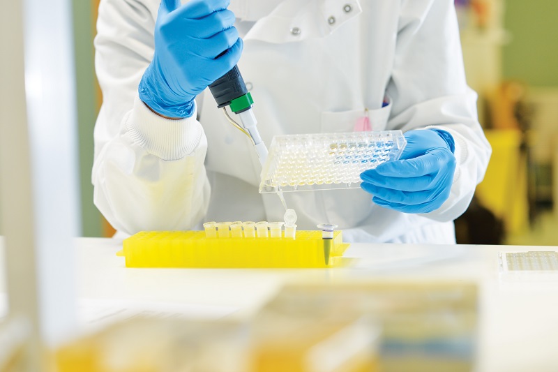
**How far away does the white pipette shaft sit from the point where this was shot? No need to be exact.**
97 centimetres.

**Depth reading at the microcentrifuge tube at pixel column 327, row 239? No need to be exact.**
93 centimetres.

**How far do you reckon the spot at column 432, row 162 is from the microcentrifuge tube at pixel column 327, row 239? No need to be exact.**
14 centimetres.

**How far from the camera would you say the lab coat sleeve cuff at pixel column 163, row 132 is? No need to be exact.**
98 centimetres.

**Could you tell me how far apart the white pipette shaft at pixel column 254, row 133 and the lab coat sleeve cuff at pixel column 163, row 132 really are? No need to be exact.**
9 centimetres.

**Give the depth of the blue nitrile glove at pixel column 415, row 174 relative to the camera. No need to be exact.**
95 centimetres.

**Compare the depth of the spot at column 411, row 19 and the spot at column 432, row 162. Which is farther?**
The spot at column 411, row 19.

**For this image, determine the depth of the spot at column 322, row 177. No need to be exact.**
97 centimetres.

